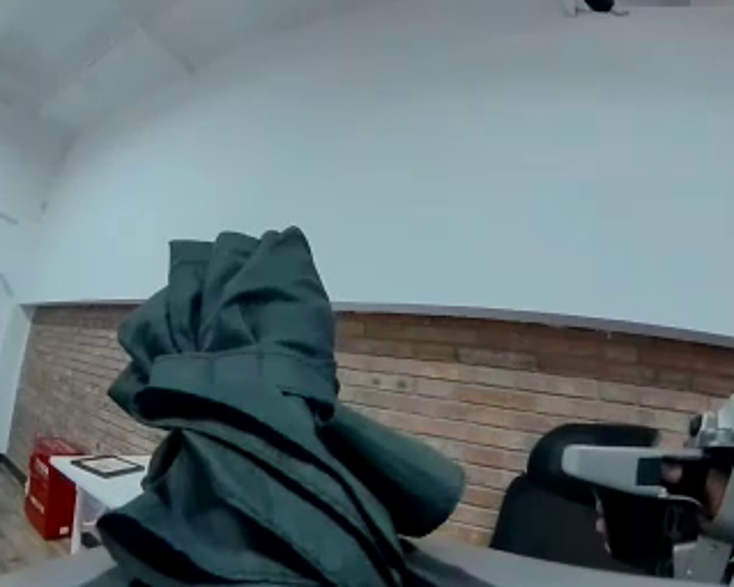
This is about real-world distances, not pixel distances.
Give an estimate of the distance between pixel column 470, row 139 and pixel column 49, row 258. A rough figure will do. 107 inches
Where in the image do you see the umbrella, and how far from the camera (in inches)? column 258, row 470, 3 inches
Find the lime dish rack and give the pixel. lime dish rack not visible
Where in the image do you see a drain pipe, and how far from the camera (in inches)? no drain pipe in view
